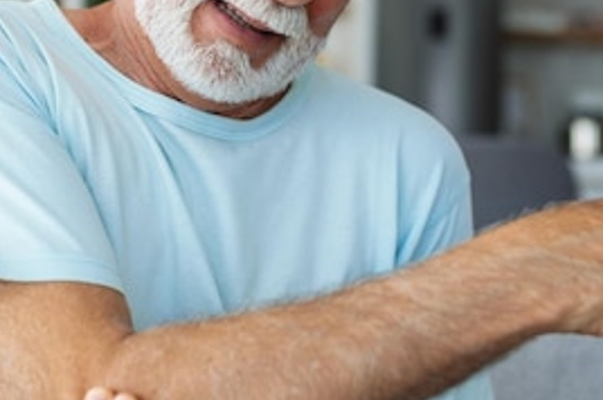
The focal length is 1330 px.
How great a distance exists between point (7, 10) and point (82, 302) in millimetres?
336

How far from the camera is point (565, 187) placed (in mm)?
2284

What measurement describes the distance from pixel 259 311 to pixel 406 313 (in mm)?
92

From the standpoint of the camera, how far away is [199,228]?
107 centimetres

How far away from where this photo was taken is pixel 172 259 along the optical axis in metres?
1.05

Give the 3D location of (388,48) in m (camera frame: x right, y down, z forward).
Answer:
(0.41, -0.73, 6.31)

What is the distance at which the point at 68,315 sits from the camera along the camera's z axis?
0.83 metres

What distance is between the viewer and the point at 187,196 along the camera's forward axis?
108 cm

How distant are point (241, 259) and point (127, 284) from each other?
0.10m

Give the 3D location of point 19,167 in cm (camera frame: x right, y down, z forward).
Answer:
(-19, -2, 91)

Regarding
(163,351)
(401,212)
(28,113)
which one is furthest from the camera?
(401,212)

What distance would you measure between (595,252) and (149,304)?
364mm

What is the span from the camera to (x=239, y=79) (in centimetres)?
108

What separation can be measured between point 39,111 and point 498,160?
4.23ft

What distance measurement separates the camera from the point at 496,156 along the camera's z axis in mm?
2199

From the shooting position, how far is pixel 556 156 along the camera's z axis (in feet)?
7.66

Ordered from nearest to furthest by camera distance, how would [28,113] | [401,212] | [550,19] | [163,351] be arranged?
[163,351]
[28,113]
[401,212]
[550,19]

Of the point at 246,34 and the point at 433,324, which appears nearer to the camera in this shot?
the point at 433,324

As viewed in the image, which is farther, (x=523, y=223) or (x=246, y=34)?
(x=246, y=34)

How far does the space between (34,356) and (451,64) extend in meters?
5.64

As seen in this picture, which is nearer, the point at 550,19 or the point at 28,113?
the point at 28,113

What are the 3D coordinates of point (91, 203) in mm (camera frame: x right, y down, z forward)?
(-147, 2, 924)

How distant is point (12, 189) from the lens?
0.89m
